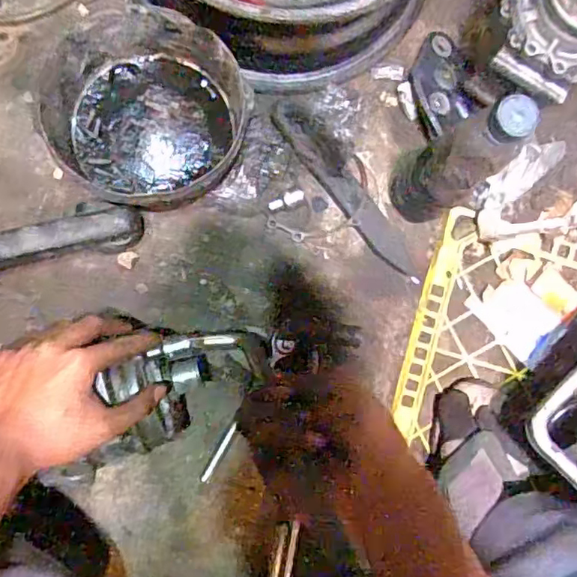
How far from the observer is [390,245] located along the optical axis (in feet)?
2.021

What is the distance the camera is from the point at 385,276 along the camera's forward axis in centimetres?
61.8

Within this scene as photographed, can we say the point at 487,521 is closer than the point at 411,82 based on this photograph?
Yes

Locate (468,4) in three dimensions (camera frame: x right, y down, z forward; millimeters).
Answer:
(202, -317, 628)

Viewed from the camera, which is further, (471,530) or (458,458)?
(458,458)

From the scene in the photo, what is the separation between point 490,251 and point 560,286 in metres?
0.090

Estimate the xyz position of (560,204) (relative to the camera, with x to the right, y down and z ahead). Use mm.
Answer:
(307, -95, 634)

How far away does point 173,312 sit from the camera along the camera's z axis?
60.1 cm

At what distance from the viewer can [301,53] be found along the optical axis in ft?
1.937

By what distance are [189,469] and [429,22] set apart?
55.7 cm

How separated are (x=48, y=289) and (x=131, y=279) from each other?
0.086 meters

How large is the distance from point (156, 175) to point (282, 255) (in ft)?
0.518

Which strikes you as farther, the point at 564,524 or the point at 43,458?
the point at 564,524

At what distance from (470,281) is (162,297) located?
1.105 ft

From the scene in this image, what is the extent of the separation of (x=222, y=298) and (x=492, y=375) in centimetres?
30.7

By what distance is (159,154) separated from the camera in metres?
0.597

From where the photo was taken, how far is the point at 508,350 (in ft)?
2.033

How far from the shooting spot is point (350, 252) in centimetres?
60.9

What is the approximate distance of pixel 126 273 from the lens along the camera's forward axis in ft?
1.949

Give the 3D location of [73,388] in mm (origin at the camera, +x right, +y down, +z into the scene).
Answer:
(-159, 74, 417)

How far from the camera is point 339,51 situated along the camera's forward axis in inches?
23.42

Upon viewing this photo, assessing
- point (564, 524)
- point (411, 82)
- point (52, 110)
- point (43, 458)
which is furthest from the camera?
point (411, 82)

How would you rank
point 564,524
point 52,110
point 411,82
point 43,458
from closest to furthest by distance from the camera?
1. point 43,458
2. point 564,524
3. point 52,110
4. point 411,82
